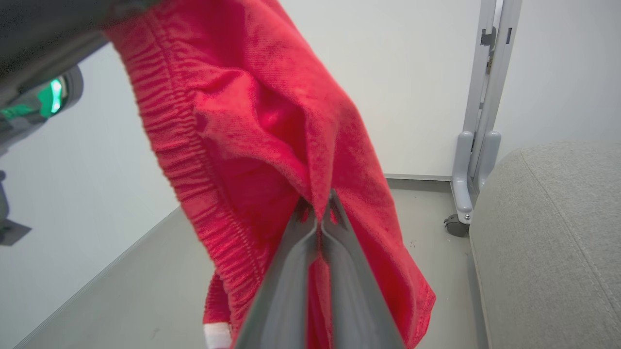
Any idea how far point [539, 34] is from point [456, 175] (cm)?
40.0 centimeters or so.
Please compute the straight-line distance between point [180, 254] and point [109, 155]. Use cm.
Around 37.6 centimeters, point to point.
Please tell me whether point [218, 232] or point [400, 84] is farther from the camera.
That would be point [400, 84].
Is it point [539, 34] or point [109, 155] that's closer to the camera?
Point [539, 34] is closer to the camera.
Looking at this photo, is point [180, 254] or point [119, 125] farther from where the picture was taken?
Point [180, 254], I'd say.
